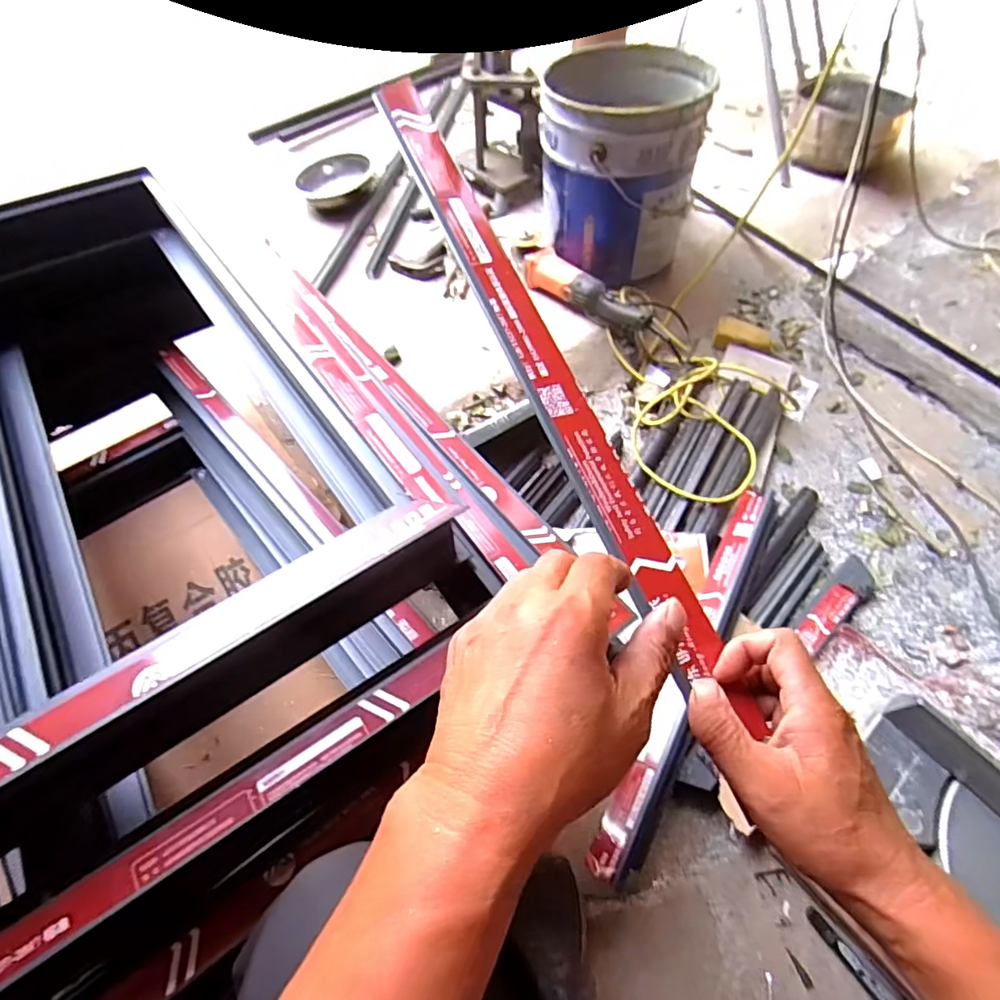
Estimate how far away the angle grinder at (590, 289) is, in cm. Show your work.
Edges: (513, 247), (646, 328)
Real size: about 30.4 cm
Apparent size = sqrt((646 - 513)^2 + (328 - 247)^2) = 156 px
Focal length: about 550 px
Depth = focal length * real size / apparent size = 550 * 30.4 / 156 = 107.2 cm
